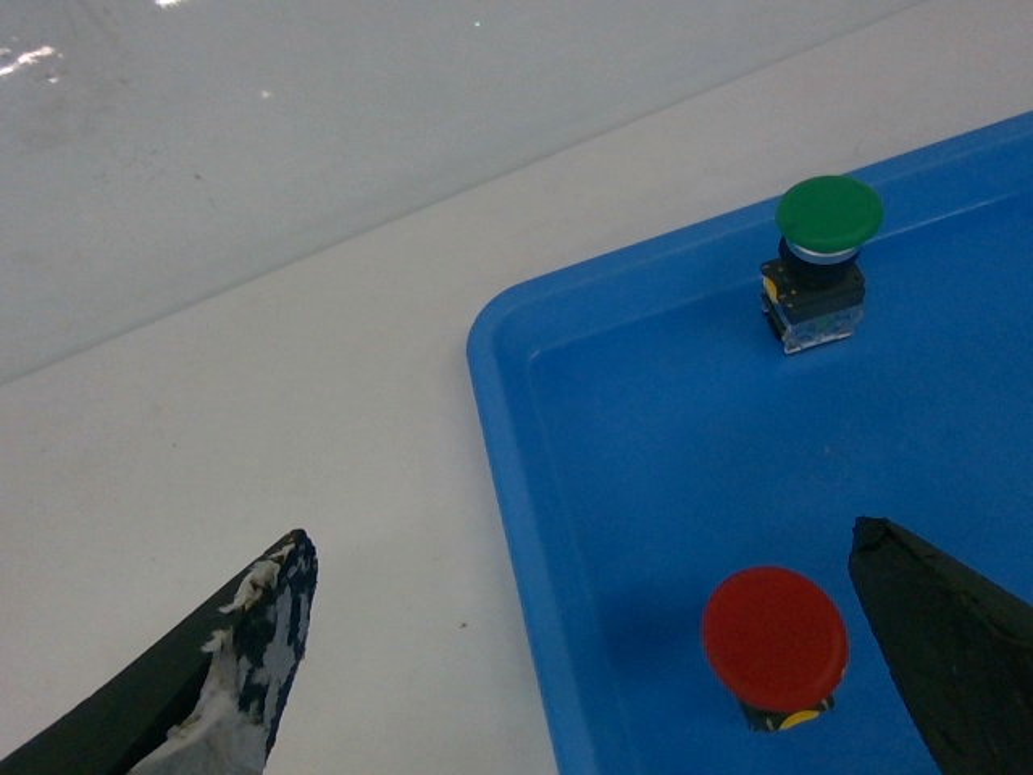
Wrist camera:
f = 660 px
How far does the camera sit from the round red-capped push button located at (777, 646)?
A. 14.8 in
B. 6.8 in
B

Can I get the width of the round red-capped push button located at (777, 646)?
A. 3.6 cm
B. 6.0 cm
A

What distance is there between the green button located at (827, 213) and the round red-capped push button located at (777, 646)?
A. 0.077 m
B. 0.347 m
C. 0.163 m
C

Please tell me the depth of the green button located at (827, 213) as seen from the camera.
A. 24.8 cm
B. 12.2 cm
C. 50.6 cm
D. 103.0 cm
A

